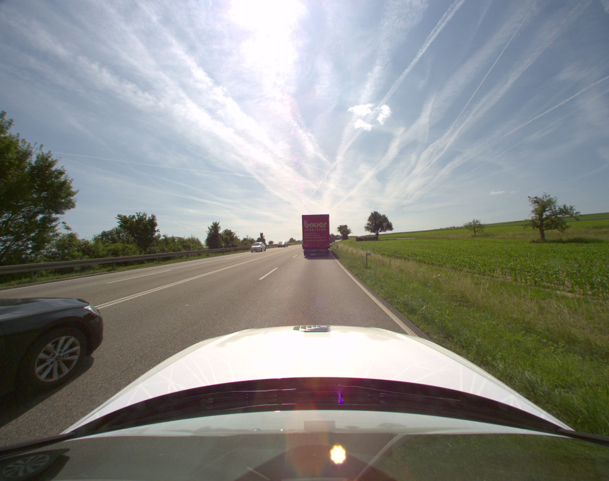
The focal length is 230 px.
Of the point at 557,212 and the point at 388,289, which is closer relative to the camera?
the point at 388,289

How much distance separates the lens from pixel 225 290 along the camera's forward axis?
721 centimetres

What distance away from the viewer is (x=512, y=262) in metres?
14.1

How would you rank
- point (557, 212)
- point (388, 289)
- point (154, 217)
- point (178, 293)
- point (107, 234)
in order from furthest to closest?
point (557, 212)
point (154, 217)
point (107, 234)
point (178, 293)
point (388, 289)

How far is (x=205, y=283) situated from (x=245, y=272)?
2.98 meters

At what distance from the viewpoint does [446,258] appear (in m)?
18.1

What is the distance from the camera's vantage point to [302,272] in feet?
35.5

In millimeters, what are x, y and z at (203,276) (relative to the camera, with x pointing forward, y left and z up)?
(10621, 4901, -1712)

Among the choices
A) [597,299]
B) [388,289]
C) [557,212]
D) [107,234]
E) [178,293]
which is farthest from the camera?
[557,212]

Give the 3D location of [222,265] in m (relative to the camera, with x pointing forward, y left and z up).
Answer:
(16.10, 6.09, -1.80)

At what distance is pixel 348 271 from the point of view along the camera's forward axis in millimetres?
11038

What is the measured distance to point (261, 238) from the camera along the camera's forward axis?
57.2 meters

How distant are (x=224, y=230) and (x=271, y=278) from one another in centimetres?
3365

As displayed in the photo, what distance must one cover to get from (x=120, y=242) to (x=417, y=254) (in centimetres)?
2683

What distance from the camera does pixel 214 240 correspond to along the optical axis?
3359 cm

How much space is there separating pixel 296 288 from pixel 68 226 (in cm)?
1716

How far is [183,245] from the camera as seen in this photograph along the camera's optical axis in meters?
25.8

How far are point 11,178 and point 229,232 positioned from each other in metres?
28.2

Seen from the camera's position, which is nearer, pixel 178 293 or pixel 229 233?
pixel 178 293

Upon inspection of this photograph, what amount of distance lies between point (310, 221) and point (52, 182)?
55.2 ft

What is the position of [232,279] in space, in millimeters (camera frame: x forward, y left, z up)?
(9419, 3131, -1643)

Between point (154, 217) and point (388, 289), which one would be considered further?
point (154, 217)

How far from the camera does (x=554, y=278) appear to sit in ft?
33.5
